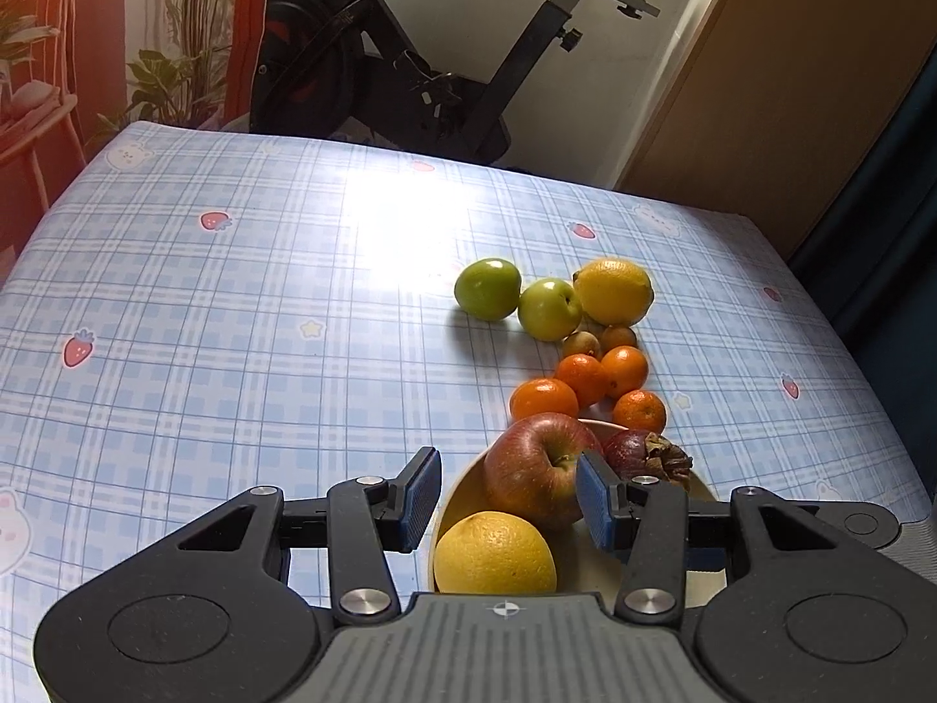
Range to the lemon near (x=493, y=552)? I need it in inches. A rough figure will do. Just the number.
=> 7
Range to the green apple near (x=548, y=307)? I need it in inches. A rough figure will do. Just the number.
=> 13
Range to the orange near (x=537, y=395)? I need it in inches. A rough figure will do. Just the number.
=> 11
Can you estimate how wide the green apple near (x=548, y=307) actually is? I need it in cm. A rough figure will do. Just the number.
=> 4
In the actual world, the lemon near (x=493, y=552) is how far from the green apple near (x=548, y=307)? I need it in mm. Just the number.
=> 186
